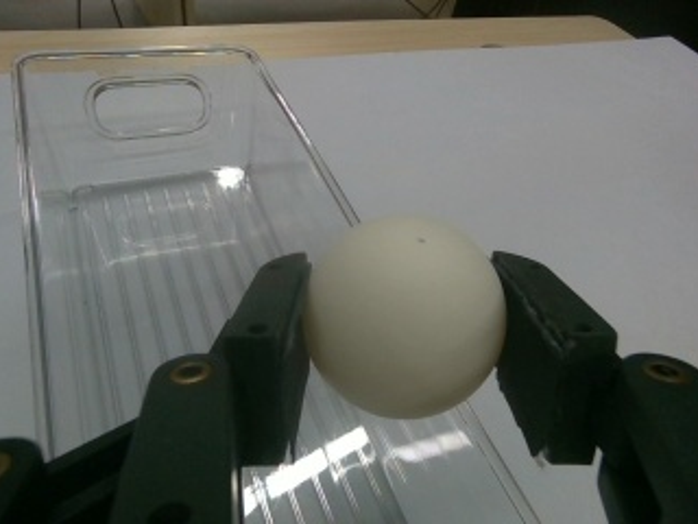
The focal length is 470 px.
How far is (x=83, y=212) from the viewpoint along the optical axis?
0.232m

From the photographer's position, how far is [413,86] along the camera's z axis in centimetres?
37.3

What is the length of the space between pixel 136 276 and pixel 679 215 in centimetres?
35.3

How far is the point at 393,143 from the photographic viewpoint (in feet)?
1.044

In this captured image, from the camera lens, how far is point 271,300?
83mm

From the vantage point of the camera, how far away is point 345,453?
0.183 meters

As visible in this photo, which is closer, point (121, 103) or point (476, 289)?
point (476, 289)

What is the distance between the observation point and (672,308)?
26.9cm

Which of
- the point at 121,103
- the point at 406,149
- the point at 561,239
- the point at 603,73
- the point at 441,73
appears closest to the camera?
the point at 121,103

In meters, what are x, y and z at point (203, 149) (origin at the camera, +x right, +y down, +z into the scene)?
(-0.079, -0.061, 0.258)

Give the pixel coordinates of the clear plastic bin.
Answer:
(66, 219)

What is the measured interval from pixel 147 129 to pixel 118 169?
0.085ft

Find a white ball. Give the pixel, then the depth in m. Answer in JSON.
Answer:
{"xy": [404, 317], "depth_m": 0.066}

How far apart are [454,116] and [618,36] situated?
0.397 meters

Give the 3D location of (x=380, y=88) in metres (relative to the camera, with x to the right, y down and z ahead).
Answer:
(0.024, -0.132, 0.360)

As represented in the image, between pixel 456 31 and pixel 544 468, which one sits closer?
pixel 544 468

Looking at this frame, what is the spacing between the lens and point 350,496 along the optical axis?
174 mm

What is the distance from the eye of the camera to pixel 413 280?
0.066 m

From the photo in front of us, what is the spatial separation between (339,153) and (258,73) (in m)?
0.090
